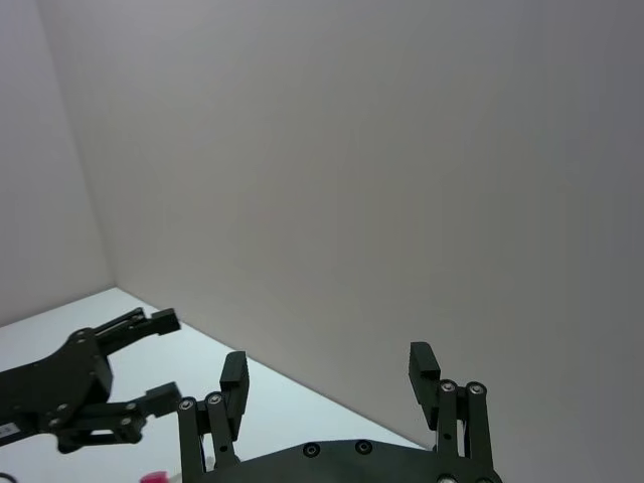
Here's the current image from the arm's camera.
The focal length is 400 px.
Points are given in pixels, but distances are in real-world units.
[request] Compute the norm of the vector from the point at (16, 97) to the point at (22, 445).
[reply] They're about 580 mm apart.
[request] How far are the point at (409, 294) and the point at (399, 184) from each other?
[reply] ~100 mm
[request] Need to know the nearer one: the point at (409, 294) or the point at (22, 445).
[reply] I'd say the point at (409, 294).
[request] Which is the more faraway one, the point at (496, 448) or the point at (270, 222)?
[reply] The point at (270, 222), it's more distant.
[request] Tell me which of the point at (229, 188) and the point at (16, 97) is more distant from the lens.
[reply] That's the point at (16, 97).
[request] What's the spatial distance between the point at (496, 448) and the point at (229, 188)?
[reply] Best guess: 392 mm.
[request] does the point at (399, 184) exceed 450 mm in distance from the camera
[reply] No
